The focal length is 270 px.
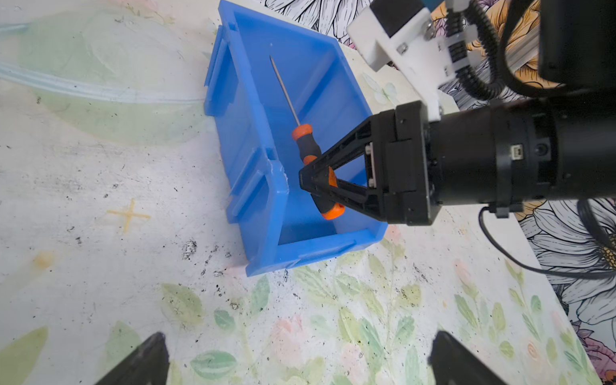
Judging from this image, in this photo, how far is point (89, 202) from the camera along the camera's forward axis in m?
0.23

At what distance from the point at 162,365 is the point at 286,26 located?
31.8cm

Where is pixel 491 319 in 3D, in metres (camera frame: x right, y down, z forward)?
(0.290, 0.189, 0.430)

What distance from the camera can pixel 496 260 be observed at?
1.715ft

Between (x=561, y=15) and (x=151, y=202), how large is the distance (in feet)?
0.99

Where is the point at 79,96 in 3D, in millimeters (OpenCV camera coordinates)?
(-231, -91, 268)

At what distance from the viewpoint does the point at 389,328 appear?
32.5cm

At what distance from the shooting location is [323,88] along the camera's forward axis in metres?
0.36

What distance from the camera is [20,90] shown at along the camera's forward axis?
0.24m

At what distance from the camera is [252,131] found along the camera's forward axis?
0.22 metres

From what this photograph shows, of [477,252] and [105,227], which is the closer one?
[105,227]

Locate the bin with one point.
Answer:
[251,139]

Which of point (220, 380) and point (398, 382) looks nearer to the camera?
point (220, 380)

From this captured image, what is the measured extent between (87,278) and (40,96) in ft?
0.57

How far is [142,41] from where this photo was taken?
0.34 meters

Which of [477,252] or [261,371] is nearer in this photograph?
[261,371]

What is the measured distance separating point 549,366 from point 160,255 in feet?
2.01

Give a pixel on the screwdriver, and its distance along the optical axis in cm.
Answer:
[301,135], 23.7 cm

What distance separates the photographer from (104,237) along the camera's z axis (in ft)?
0.73
